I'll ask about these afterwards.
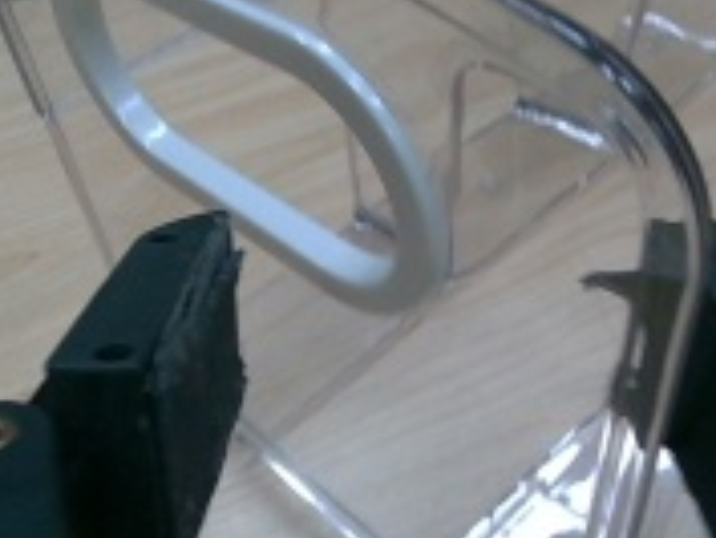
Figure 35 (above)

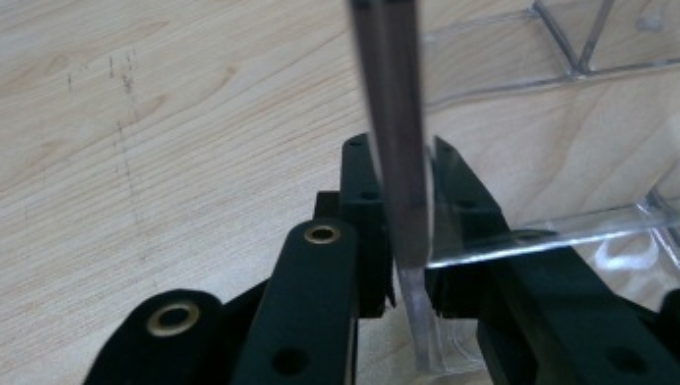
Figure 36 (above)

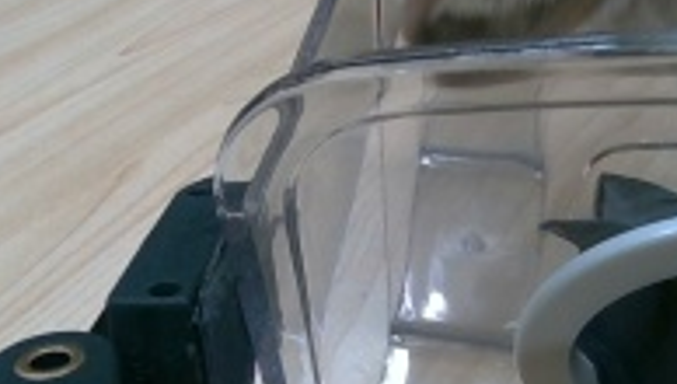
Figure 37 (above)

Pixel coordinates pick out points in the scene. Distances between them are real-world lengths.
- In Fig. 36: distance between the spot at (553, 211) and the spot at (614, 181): 0.9 inches
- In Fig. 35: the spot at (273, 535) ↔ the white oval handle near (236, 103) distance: 7.2 inches
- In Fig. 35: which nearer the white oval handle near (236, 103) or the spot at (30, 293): The spot at (30, 293)
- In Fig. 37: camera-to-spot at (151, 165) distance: 11.1 inches
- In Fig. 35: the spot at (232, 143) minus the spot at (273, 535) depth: 4.4 inches
